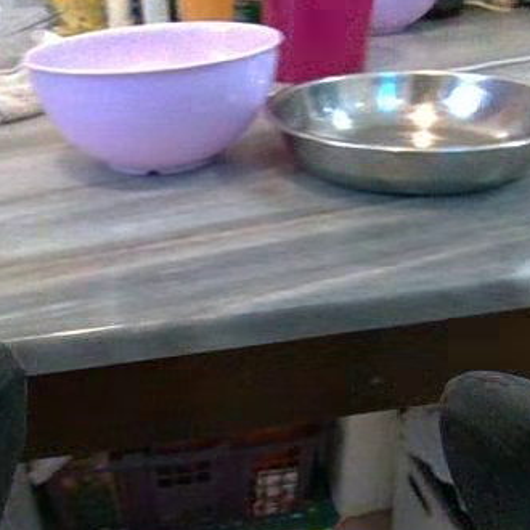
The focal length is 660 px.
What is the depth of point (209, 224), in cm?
31.1
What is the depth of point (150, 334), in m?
0.243
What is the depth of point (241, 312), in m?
0.247
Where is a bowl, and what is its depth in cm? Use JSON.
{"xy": [151, 90], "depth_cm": 30.9}
